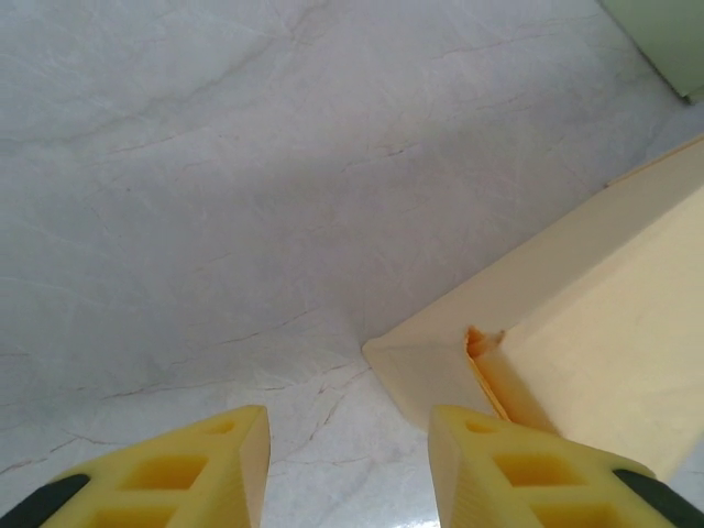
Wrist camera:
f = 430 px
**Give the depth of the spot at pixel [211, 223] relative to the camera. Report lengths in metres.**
Somewhere near 0.180 metres.

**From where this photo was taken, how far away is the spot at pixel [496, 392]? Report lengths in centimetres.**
It's 8.8 centimetres away.

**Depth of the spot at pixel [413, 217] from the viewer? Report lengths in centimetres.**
19.6 centimetres.

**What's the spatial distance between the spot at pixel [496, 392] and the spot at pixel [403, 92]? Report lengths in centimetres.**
Estimated: 15.9 centimetres.

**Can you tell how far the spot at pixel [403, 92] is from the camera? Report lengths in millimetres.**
Around 205 millimetres.

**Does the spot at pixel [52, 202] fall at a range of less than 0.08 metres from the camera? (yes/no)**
no

